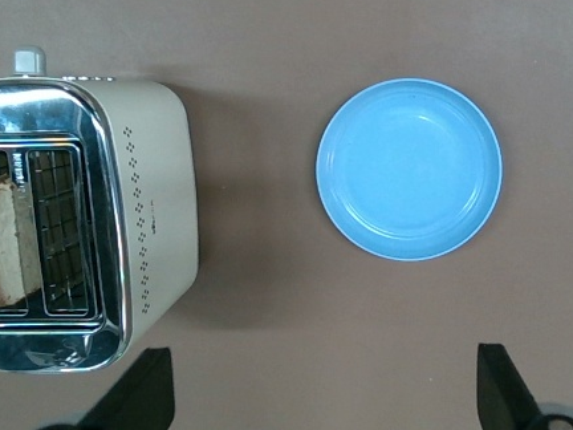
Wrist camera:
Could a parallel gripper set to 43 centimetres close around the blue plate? yes
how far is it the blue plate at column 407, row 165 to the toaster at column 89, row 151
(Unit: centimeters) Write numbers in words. thirty-one centimetres
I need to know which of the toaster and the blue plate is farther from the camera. the blue plate
